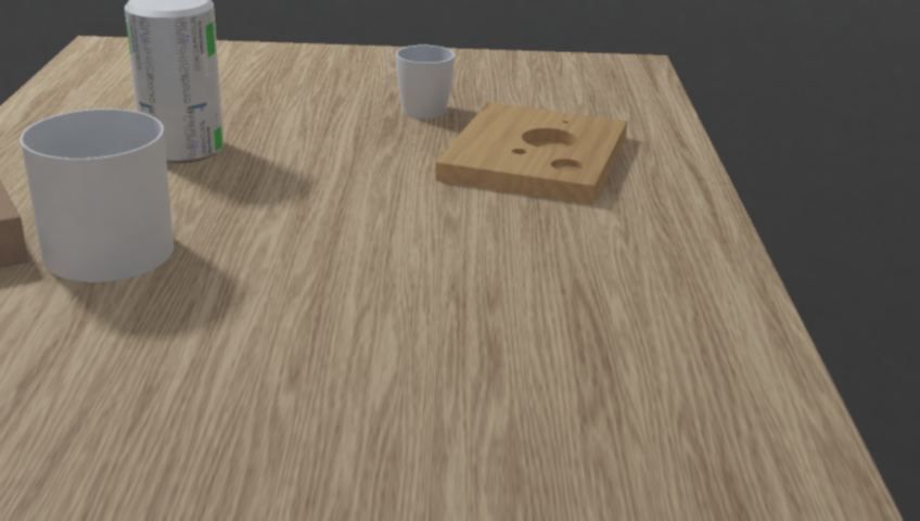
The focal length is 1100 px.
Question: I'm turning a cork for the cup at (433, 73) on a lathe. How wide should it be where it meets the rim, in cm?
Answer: 4.9 cm

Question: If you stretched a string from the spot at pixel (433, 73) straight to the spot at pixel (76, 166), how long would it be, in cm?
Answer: 37.0 cm

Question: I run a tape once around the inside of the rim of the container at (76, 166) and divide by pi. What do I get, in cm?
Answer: 8.4 cm

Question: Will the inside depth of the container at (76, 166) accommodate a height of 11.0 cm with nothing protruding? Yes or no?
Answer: no

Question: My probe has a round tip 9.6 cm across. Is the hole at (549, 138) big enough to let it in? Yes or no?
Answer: no

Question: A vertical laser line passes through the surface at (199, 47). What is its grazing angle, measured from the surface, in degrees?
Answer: 0 degrees

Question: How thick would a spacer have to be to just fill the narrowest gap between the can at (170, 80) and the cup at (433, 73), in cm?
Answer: 16.1 cm

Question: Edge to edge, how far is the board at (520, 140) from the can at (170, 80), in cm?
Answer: 17.9 cm

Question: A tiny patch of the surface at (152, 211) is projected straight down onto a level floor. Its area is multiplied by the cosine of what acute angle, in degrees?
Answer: 89 degrees

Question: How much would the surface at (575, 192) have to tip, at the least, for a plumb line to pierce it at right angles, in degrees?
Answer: 90 degrees

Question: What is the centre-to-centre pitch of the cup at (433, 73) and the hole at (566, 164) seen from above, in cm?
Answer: 19.0 cm

